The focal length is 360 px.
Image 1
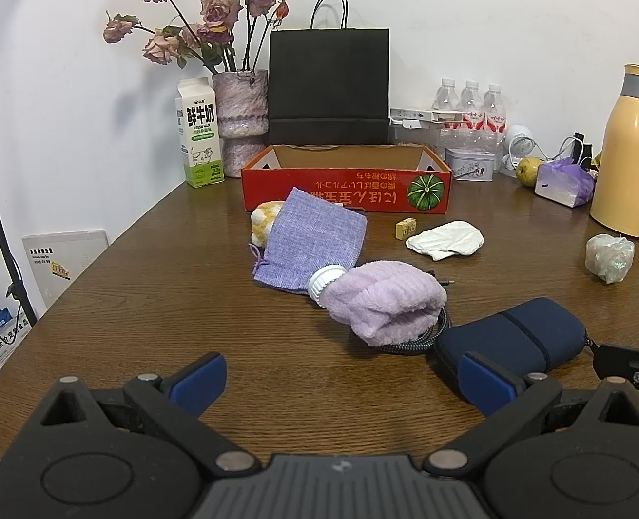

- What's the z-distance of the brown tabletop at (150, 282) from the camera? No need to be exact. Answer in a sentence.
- The brown tabletop at (150, 282) appears at a camera distance of 393 mm.
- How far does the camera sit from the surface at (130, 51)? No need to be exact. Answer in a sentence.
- The surface at (130, 51) has a depth from the camera of 746 mm.
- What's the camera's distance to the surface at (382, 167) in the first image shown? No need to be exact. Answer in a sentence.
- The surface at (382, 167) in the first image shown sits 741 mm from the camera.
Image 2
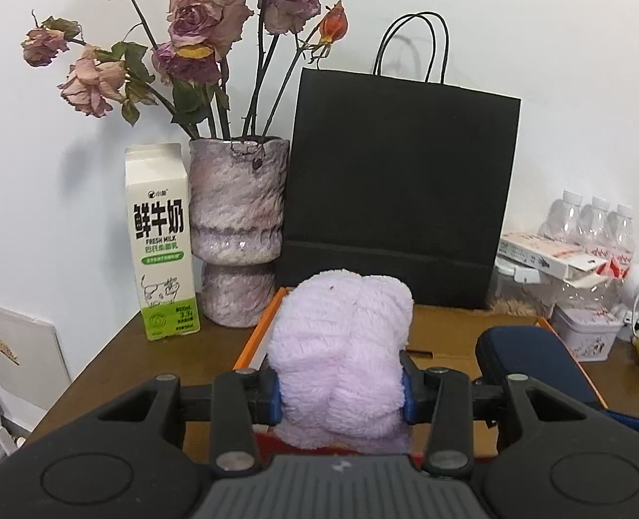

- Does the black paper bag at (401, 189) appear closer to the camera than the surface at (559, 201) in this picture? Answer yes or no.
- yes
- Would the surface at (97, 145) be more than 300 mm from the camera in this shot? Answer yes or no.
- yes
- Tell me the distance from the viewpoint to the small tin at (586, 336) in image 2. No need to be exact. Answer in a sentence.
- Seen from the camera, the small tin at (586, 336) in image 2 lies at a depth of 395 mm.
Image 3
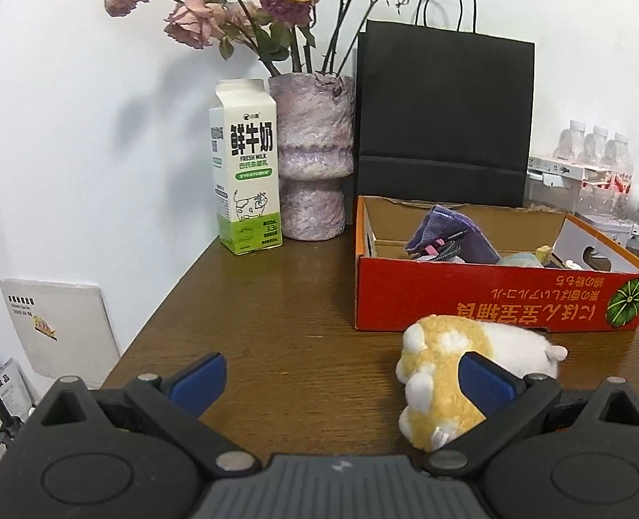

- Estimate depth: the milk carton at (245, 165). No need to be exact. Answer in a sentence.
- Seen from the camera, the milk carton at (245, 165) lies at a depth of 444 mm.
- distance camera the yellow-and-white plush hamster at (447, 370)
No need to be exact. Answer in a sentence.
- The range from the camera to the yellow-and-white plush hamster at (447, 370) is 189 mm.
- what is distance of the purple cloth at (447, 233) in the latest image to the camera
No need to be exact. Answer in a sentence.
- Measured from the camera, the purple cloth at (447, 233) in the latest image is 393 mm away.
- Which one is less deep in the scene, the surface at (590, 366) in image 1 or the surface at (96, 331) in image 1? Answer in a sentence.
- In the depth comparison of the surface at (590, 366) in image 1 and the surface at (96, 331) in image 1, the closer one is the surface at (590, 366) in image 1.
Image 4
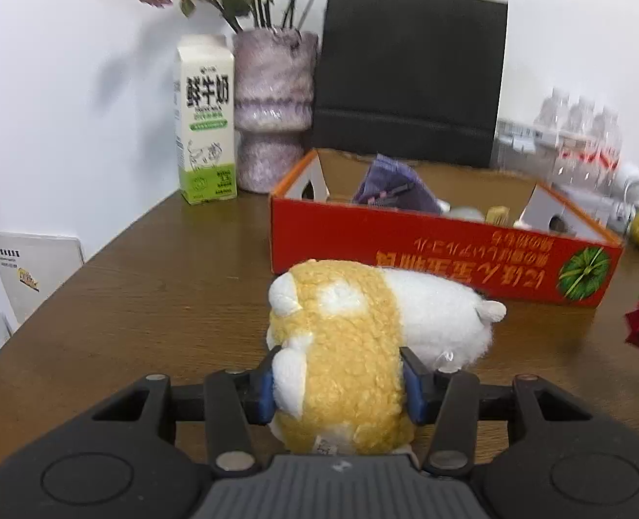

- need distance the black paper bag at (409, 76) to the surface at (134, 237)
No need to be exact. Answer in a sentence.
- The estimated distance from the surface at (134, 237) to the black paper bag at (409, 76) is 400 mm.
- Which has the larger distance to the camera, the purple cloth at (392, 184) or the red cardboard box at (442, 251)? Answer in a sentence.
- Comparing how far the purple cloth at (392, 184) and the red cardboard box at (442, 251) are from the camera, the farther is the purple cloth.
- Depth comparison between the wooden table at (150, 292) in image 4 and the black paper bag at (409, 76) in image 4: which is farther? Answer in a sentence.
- Between the black paper bag at (409, 76) in image 4 and the wooden table at (150, 292) in image 4, the one that lies farther from the camera is the black paper bag.
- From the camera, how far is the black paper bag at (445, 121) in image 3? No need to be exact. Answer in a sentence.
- Seen from the camera, the black paper bag at (445, 121) in image 3 lies at a depth of 457 mm.
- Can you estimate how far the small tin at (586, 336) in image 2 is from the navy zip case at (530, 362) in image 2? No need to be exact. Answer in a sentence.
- From the navy zip case at (530, 362) in image 2 to the small tin at (586, 336) in image 2 it is 358 mm.
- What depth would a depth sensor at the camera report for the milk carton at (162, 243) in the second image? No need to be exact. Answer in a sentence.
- The z-distance from the camera to the milk carton at (162, 243) in the second image is 388 mm.
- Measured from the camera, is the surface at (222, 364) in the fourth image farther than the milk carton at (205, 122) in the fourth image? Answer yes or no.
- no
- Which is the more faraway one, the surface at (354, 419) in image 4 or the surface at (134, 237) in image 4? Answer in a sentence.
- Of the surface at (354, 419) in image 4 and the surface at (134, 237) in image 4, the camera is farther from the surface at (134, 237) in image 4.
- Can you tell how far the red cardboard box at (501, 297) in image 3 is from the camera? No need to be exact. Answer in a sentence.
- The camera is separated from the red cardboard box at (501, 297) in image 3 by 285 mm.
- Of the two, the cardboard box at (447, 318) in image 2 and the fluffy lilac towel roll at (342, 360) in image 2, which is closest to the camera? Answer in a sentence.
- Comparing the cardboard box at (447, 318) in image 2 and the fluffy lilac towel roll at (342, 360) in image 2, the smaller distance from the camera belongs to the fluffy lilac towel roll.
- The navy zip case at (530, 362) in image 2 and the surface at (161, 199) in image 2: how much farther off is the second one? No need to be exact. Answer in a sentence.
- Subtracting the depth of the navy zip case at (530, 362) in image 2 from that of the surface at (161, 199) in image 2 gives 215 mm.
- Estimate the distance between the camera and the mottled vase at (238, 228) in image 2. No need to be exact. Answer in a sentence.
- The mottled vase at (238, 228) in image 2 has a depth from the camera of 404 mm.
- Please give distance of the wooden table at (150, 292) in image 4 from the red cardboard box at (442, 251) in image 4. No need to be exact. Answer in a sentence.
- The vector from the wooden table at (150, 292) in image 4 to the red cardboard box at (442, 251) in image 4 has a length of 244 mm.
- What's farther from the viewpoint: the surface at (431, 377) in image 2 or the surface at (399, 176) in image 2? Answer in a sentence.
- Between the surface at (431, 377) in image 2 and the surface at (399, 176) in image 2, the greater distance from the camera belongs to the surface at (399, 176) in image 2.
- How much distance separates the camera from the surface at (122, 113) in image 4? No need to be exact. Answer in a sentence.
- The surface at (122, 113) in image 4 lies at roughly 590 mm from the camera.
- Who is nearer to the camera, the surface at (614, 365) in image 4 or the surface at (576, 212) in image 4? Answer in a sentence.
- Between the surface at (614, 365) in image 4 and the surface at (576, 212) in image 4, the lens is nearest to the surface at (614, 365) in image 4.
